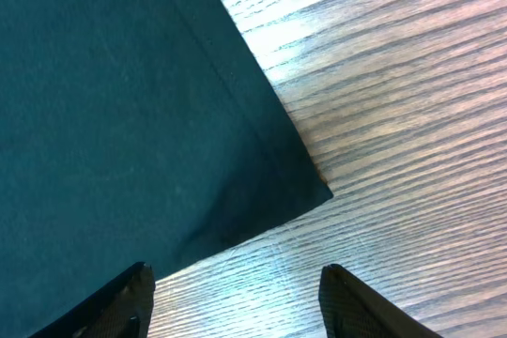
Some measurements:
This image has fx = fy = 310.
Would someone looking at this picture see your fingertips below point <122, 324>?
No.
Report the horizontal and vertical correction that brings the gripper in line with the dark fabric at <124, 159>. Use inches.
2.4 in to the left and 0.3 in up.
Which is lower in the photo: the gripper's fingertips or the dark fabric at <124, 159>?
The gripper's fingertips are lower in the photo.
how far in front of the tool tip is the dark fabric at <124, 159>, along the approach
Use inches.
Close to 3.1 in.
